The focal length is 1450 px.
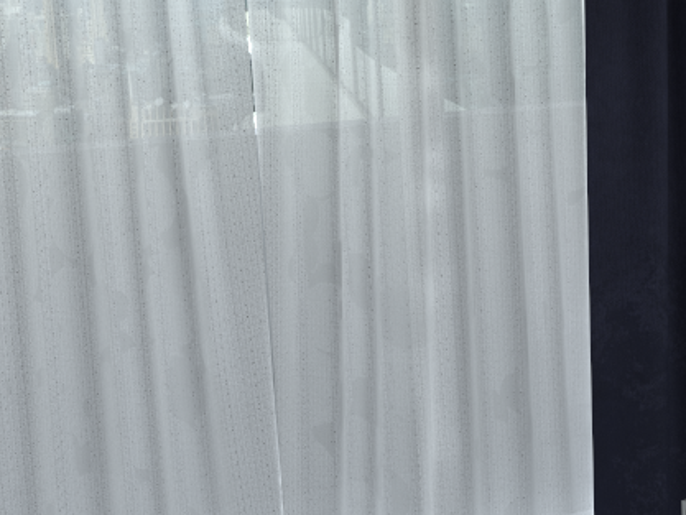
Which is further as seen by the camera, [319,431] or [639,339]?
[639,339]

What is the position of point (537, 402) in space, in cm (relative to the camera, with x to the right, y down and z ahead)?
(52, 39, 390)

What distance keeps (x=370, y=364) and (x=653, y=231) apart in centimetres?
86

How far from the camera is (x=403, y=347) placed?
3.69 metres

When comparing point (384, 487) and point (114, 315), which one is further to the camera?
point (384, 487)

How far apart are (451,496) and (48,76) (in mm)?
1495

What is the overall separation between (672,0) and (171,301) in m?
1.58

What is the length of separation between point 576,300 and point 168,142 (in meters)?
1.22

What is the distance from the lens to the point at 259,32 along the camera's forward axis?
345 centimetres

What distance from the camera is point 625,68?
3833 millimetres

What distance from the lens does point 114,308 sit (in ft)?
11.3

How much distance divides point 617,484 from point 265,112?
1.44m

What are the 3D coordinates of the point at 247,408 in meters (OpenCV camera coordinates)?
(-0.23, 0.37, 3.56)

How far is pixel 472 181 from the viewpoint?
3757mm

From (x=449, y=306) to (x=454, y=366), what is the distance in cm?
15

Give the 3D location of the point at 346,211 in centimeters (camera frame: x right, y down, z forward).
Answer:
(1, -12, 363)

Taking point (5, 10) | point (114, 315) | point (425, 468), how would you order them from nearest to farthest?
1. point (5, 10)
2. point (114, 315)
3. point (425, 468)

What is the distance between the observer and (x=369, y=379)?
12.0ft

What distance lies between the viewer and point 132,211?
3.38 m

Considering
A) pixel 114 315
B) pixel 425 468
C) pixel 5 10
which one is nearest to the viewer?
pixel 5 10

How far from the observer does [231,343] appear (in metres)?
3.53

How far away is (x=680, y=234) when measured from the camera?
13.1ft
